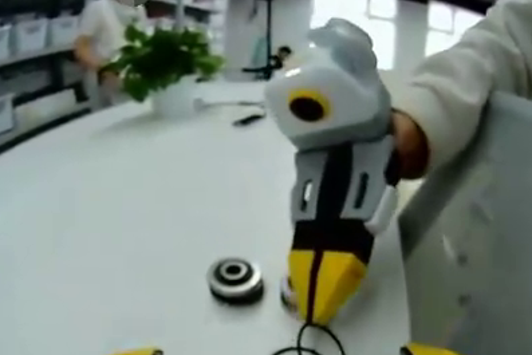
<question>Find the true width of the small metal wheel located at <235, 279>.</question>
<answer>1.6 inches</answer>
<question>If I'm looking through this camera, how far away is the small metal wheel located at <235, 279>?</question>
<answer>8.2 inches</answer>
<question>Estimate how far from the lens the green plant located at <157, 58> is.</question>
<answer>25.7 inches</answer>
